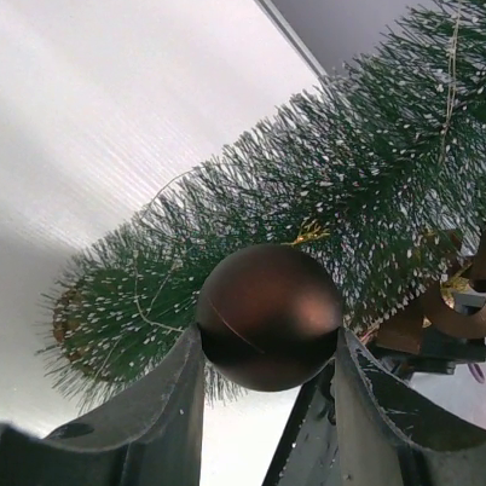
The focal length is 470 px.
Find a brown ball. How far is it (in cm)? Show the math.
Pixel: (270, 302)
Edges: (268, 244), (268, 391)
Size in the image = 391 - 244 = 147 px
Actual size ≈ 4.7 cm
Distance from the camera = focal length · actual size / size in the image = 470 · 4.7 / 147 = 15.0 cm
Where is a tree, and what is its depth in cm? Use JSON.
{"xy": [474, 98], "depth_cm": 16.0}
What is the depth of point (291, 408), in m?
0.501
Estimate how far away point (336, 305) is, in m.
0.154
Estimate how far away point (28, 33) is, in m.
0.366
